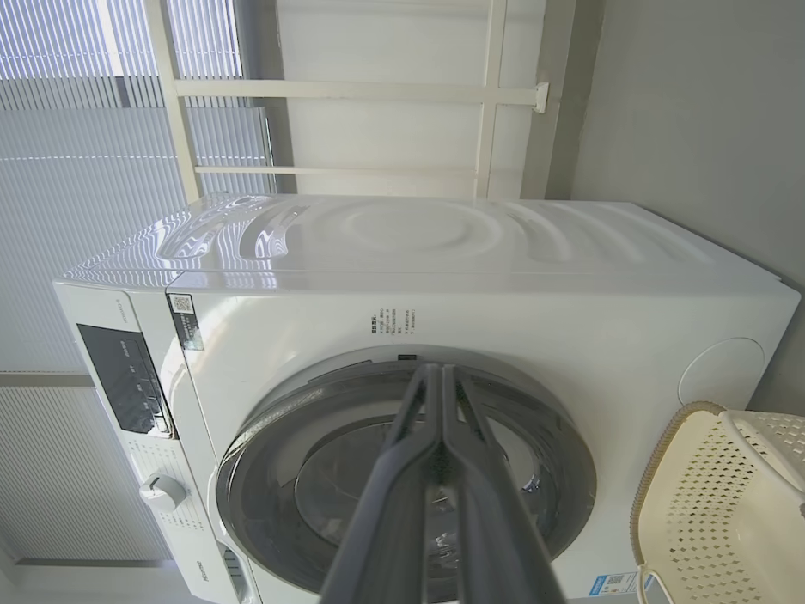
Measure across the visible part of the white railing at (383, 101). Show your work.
True span ~ 93.0 cm
Endpoints: (164, 101), (545, 101)
Apparent span = 545 - 164 = 381 px
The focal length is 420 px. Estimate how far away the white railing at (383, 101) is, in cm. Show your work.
Depth = focal length * true span / apparent span = 420 * 93.0 / 381 = 102.5 cm
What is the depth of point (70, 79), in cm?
103.6
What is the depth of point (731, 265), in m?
0.50
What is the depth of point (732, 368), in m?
0.47
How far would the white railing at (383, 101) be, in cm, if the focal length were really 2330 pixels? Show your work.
Depth = focal length * true span / apparent span = 2330 * 93.0 / 381 = 568.7 cm
